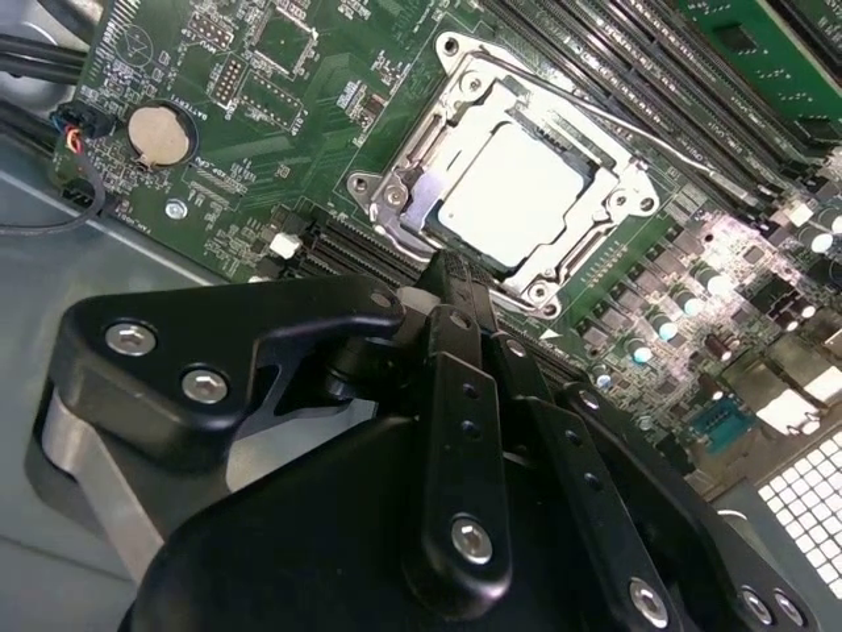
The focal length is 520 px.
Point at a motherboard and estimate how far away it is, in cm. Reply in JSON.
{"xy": [294, 137], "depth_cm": 18.4}
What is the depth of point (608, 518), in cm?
7.6
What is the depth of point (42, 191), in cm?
18.3
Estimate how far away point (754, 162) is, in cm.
19.1
